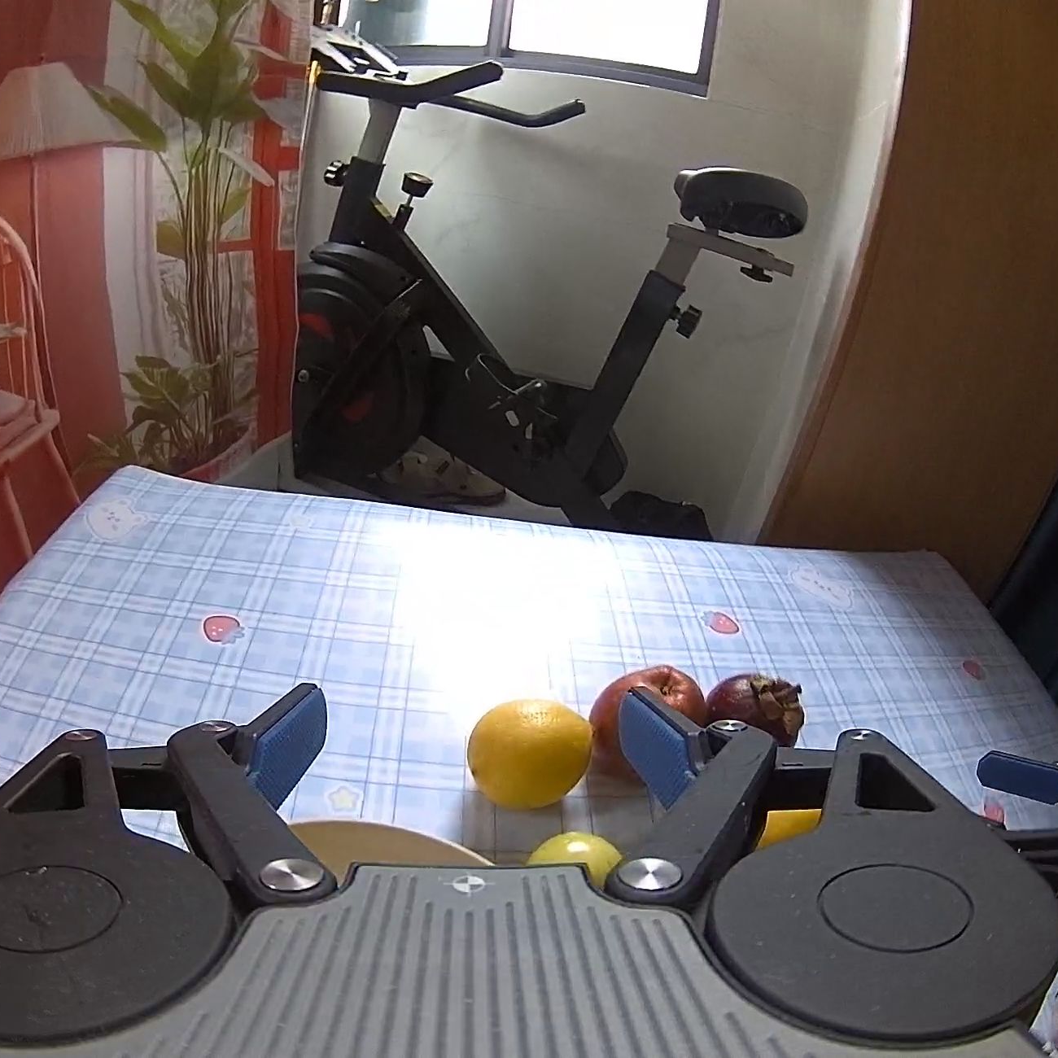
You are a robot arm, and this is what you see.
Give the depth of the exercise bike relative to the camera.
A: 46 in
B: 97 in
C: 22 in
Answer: A
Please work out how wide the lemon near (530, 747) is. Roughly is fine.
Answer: 2 in
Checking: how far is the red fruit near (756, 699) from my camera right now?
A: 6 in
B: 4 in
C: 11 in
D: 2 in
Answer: C
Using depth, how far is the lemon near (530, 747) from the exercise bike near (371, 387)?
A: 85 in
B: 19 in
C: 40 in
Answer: C
